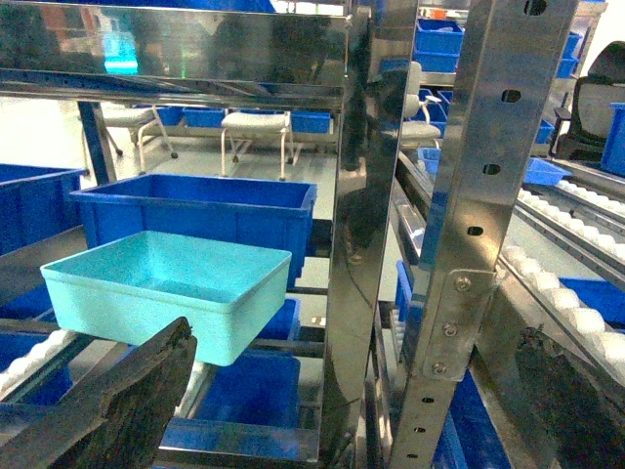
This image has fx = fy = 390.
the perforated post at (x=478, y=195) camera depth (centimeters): 28.7
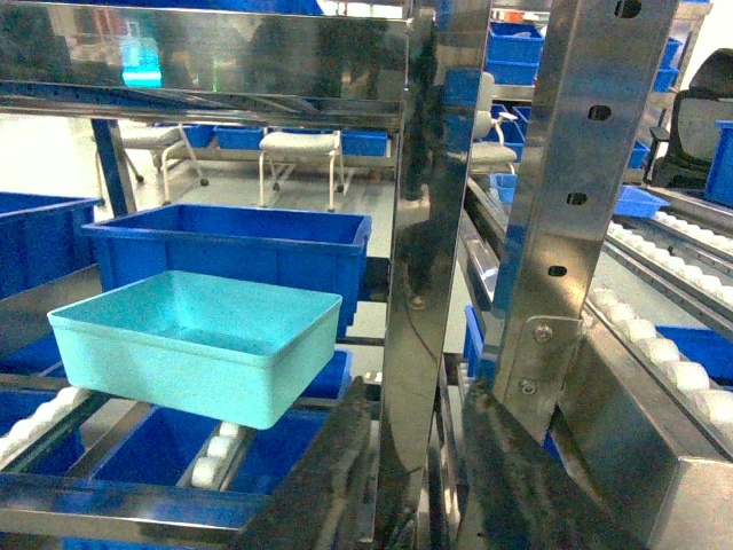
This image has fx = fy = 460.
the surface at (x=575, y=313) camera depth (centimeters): 31.7
